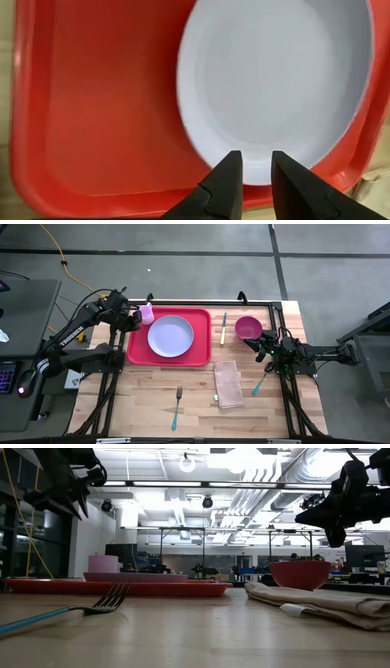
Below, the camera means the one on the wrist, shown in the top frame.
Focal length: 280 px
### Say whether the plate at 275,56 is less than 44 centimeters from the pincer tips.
Yep

